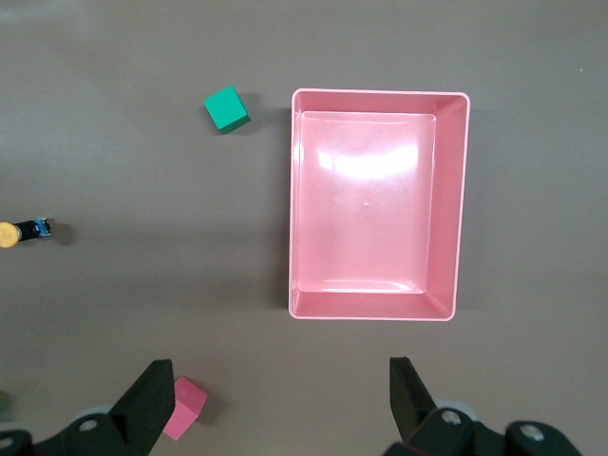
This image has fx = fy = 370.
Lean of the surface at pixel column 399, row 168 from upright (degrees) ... 90°
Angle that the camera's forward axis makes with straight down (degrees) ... 7°
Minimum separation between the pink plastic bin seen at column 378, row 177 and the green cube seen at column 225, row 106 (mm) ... 65 millimetres
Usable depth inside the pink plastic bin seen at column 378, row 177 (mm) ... 90 millimetres
